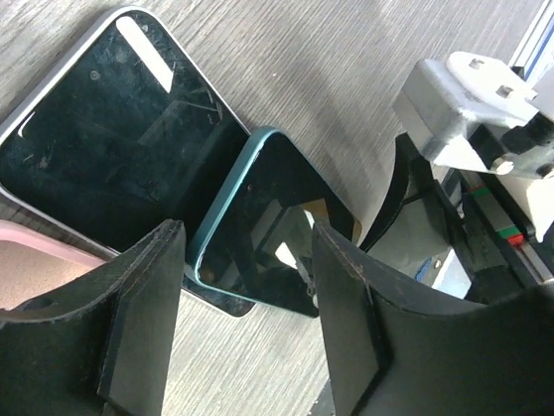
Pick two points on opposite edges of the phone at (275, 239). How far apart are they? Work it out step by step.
Actual size ≈ 7.0 cm
Edges: (243, 297), (315, 170)
Size in the image = √((315 − 243)² + (297 − 170)²) = 146 px
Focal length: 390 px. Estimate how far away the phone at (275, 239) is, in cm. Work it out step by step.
Distance from the camera = focal length × actual size / size in the image = 390 × 7.0 / 146 = 18.7 cm
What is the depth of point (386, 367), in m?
0.066
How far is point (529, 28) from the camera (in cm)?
43.0
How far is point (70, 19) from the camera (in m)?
0.117
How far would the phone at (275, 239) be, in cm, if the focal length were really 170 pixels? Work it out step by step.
Distance from the camera = focal length × actual size / size in the image = 170 × 7.0 / 146 = 8.2 cm
